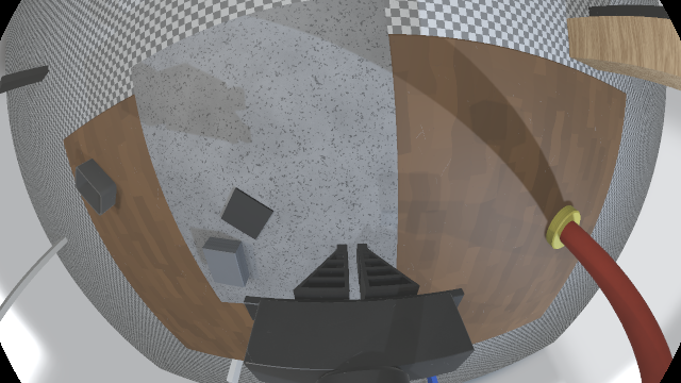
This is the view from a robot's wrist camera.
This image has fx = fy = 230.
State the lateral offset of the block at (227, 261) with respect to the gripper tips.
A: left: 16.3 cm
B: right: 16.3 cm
A
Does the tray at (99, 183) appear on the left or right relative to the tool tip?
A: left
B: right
A
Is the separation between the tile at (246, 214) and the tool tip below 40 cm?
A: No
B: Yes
B
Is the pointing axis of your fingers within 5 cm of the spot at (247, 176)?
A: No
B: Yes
A
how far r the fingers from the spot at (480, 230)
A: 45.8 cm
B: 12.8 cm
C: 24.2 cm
C
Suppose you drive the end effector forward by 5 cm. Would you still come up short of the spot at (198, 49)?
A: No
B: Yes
B
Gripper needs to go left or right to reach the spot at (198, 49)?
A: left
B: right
A
